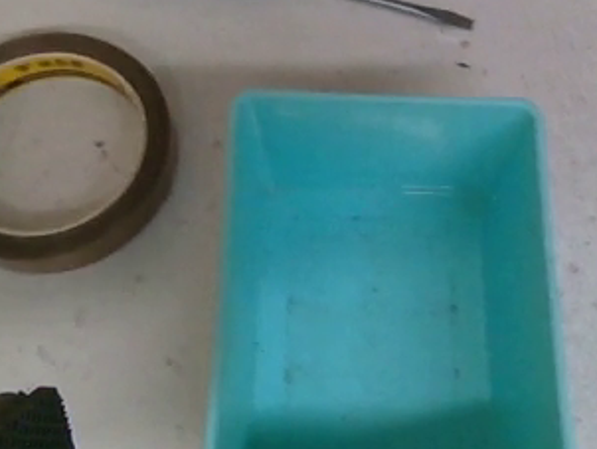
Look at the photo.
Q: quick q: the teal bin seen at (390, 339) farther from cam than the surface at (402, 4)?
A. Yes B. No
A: B
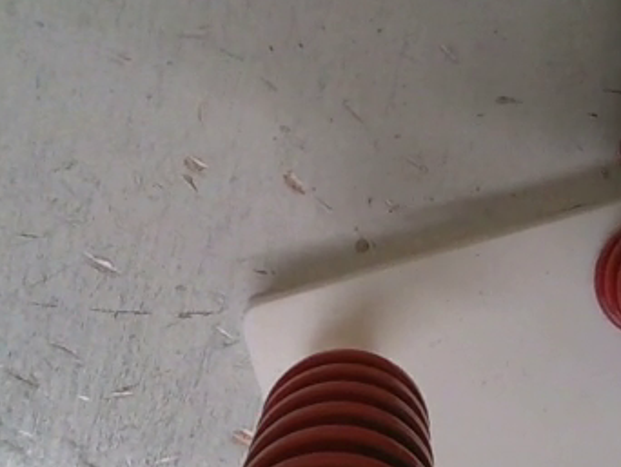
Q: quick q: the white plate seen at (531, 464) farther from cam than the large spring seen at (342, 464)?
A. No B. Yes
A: B
